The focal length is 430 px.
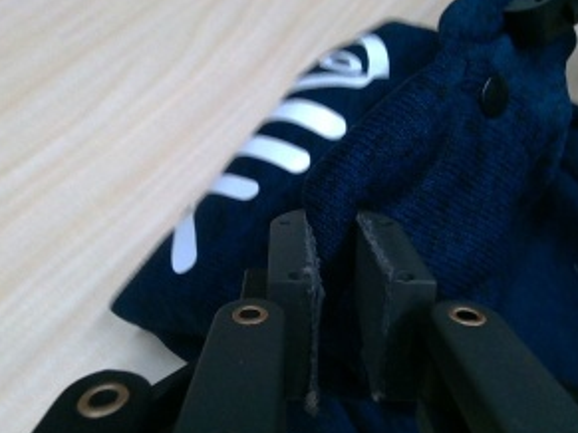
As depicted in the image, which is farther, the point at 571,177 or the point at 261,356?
the point at 571,177

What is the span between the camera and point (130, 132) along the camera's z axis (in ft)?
0.729

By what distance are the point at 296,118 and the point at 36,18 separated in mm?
203

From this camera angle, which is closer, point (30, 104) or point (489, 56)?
point (489, 56)

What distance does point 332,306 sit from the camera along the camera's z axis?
0.319 feet

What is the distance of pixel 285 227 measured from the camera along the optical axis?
0.096 meters

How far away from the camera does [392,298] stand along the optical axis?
7.3 centimetres

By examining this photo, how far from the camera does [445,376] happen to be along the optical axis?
0.204 ft

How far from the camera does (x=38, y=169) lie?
0.683 feet

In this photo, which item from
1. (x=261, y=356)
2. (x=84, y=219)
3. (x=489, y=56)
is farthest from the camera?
(x=84, y=219)

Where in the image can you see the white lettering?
(283, 153)

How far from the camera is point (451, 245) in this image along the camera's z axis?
0.104m

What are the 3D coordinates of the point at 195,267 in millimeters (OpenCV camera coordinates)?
(-29, 16, 135)

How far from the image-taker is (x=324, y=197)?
0.096 meters

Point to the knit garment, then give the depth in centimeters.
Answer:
(469,221), 10.8 centimeters

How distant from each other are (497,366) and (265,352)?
32 mm

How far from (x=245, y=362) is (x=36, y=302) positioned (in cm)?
15.1

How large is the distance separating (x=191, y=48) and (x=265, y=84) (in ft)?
0.173

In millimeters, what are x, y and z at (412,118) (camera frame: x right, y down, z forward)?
(29, -23, 101)
